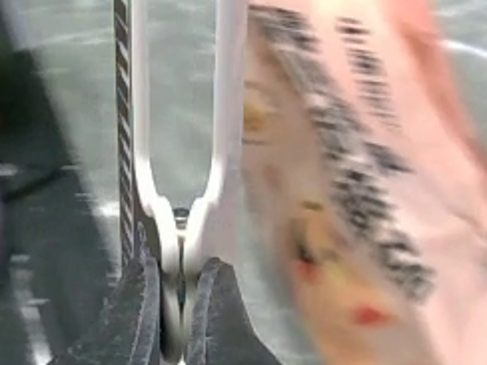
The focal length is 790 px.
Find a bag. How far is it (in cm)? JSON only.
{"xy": [388, 216], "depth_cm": 30.2}
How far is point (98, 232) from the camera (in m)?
0.532
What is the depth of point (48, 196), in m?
0.550
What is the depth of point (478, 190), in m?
0.377
